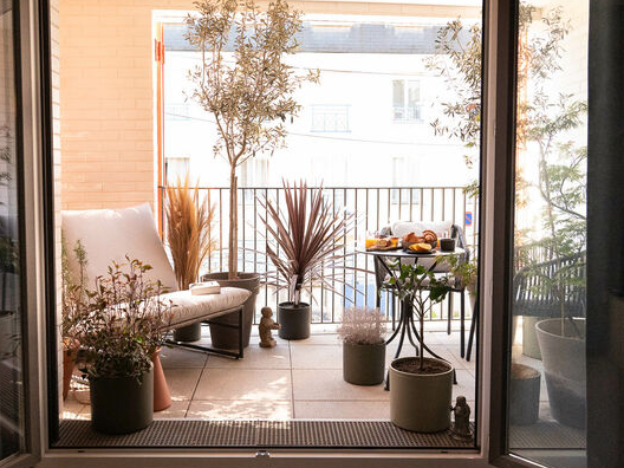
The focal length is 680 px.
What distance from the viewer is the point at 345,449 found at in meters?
2.86

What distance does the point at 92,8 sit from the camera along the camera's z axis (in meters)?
5.44

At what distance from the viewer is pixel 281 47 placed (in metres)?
4.83

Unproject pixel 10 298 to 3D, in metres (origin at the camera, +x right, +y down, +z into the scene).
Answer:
(-1.18, 0.25, 2.61)

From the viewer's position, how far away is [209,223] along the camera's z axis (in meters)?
5.36

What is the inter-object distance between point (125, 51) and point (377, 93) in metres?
4.34

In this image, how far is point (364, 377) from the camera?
13.1 ft

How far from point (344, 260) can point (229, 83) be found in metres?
1.80

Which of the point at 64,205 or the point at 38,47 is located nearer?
the point at 38,47

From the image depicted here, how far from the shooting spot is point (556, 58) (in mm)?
2524

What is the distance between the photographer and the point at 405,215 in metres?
7.10

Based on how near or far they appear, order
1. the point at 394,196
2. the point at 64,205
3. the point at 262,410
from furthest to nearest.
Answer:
the point at 394,196 → the point at 64,205 → the point at 262,410

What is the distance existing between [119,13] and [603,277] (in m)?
4.44

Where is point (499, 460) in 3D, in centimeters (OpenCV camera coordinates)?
(73, 88, 273)

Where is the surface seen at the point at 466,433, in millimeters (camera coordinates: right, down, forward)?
(658, 852, 2985)

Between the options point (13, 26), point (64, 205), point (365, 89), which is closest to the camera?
point (13, 26)

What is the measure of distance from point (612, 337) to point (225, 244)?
5090 mm

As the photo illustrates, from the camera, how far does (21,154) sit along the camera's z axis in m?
2.62

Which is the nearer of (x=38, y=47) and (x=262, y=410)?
(x=38, y=47)

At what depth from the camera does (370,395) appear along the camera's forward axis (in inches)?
151

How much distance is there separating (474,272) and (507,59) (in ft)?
4.90

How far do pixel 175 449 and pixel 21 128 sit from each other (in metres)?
1.45

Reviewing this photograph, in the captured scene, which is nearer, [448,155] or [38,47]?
[38,47]
